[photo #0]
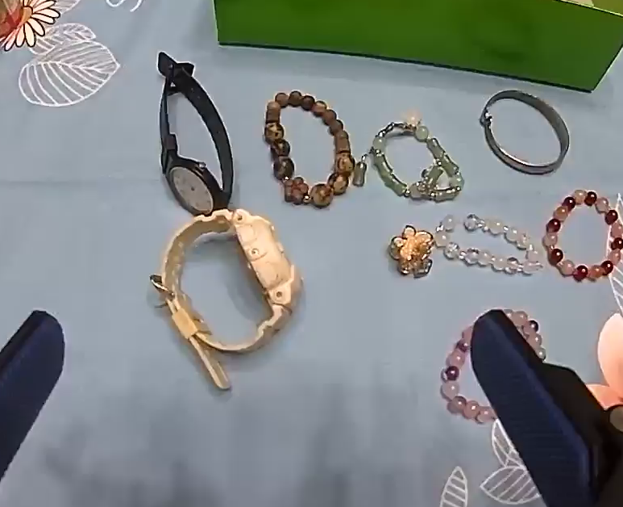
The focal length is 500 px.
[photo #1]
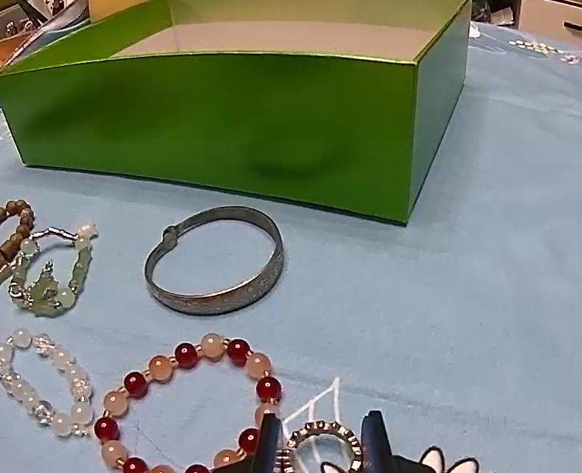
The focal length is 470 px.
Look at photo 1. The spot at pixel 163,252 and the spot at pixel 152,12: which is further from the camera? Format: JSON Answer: {"result": "spot at pixel 152,12"}
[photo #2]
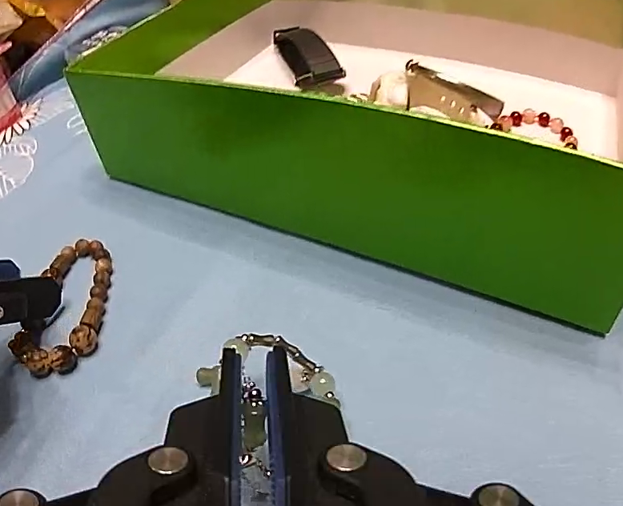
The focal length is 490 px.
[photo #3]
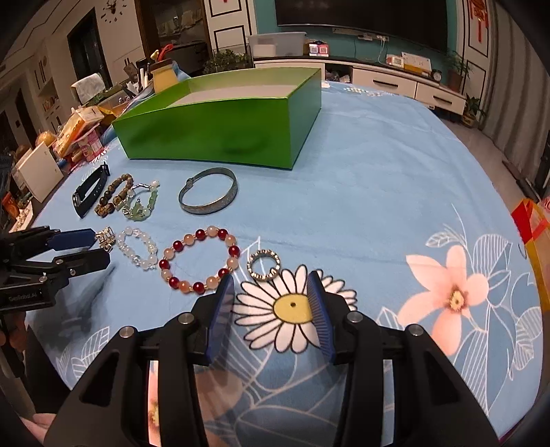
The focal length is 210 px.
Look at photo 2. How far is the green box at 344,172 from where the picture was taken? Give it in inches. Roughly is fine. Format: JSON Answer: {"result_in": 7}
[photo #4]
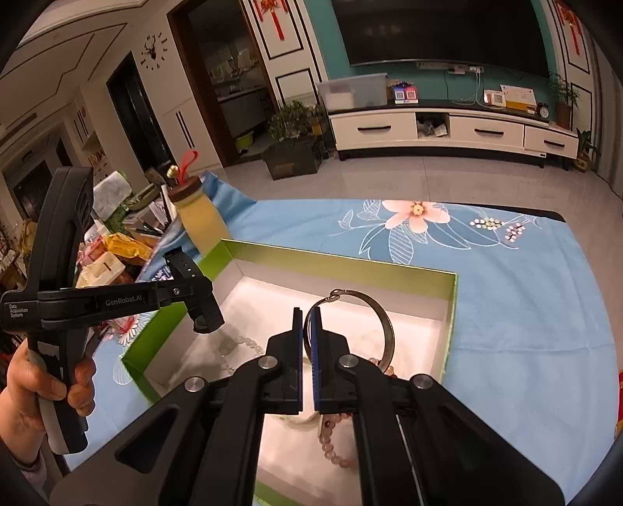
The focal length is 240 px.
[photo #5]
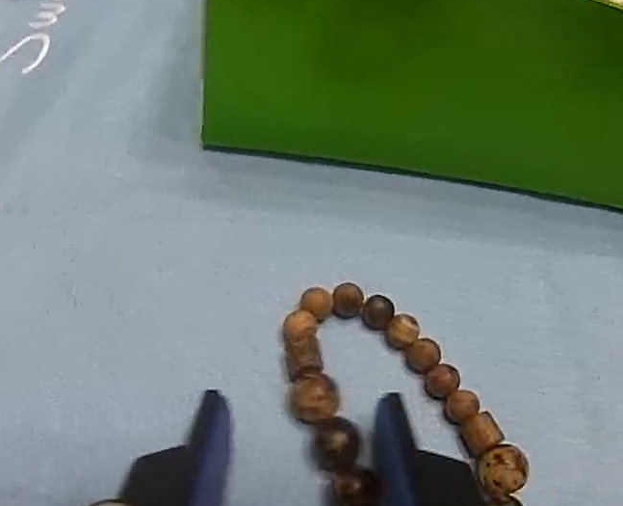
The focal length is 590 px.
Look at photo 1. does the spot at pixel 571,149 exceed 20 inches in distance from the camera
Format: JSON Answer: {"result": false}
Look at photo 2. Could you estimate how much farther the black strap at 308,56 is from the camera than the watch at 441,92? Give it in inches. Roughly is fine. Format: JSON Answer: {"result_in": 2}
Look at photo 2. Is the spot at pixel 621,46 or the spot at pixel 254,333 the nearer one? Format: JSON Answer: {"result": "spot at pixel 254,333"}
